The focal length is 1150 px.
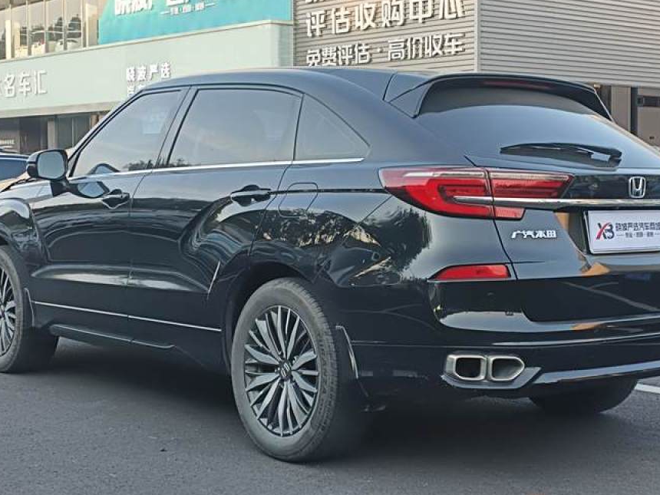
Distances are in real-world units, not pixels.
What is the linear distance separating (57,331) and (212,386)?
3.02 ft

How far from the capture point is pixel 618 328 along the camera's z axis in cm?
453

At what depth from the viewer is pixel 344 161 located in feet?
15.8

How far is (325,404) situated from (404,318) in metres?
0.54

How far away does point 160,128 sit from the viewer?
599cm

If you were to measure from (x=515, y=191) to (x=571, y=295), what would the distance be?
46cm

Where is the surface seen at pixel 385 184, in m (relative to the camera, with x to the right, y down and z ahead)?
(0.22, -0.25, 4.53)

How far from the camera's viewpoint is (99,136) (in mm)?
6507

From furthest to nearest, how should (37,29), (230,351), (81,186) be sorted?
(37,29) > (81,186) > (230,351)

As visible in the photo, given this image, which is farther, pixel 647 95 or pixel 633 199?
pixel 647 95

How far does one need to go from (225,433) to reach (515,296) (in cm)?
176

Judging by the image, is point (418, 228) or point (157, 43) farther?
point (157, 43)

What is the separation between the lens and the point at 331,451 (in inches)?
189

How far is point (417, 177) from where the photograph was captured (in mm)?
4440

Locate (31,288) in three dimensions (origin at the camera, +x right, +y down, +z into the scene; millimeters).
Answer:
(-1723, 235, 6693)

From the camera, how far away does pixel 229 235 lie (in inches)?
204

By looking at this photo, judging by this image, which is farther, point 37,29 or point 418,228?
point 37,29

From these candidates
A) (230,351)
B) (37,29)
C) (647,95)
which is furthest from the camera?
(37,29)

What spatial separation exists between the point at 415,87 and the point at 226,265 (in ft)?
3.82

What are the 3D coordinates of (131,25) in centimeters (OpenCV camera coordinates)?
(-568, -635, 3302)

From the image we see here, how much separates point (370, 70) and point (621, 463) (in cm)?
205

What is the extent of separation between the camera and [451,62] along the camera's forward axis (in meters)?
23.9

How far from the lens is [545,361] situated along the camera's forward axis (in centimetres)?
435
